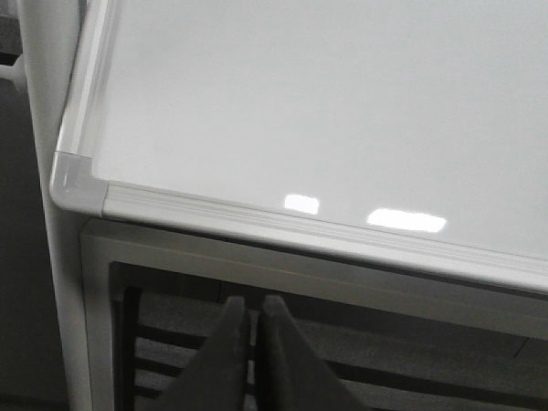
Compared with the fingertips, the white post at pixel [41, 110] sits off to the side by one hundred eleven millimetres to the left.
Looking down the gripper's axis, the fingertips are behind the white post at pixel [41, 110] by one hundred forty-five millimetres.
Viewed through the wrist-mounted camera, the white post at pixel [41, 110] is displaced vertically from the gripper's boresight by thirty-three millimetres up.
